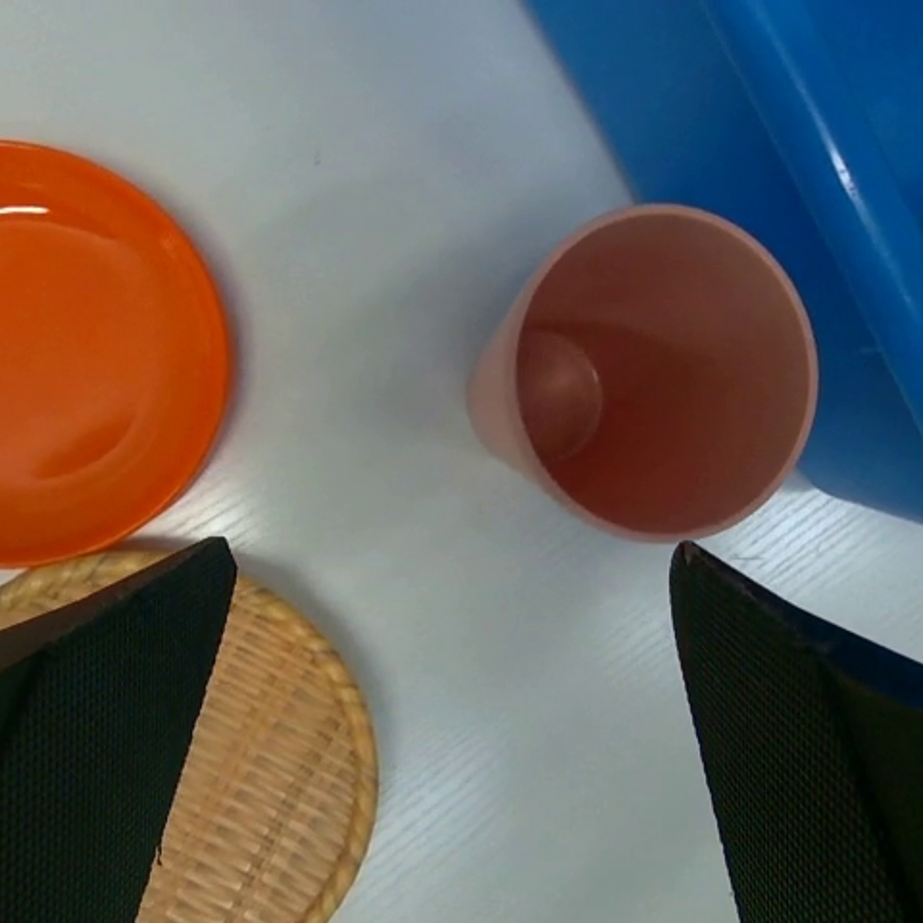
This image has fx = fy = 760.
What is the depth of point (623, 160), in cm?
30.3
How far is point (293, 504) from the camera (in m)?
0.300
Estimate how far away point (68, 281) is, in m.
0.275
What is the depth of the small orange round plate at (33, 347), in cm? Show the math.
True size ≈ 14.6 cm
Opposite edges: (49, 149), (49, 560)
Size in the image = 560 − 149 = 411 px
Distance = focal length × true size ÷ size in the image = 760 × 14.6 ÷ 411 = 27.0 cm
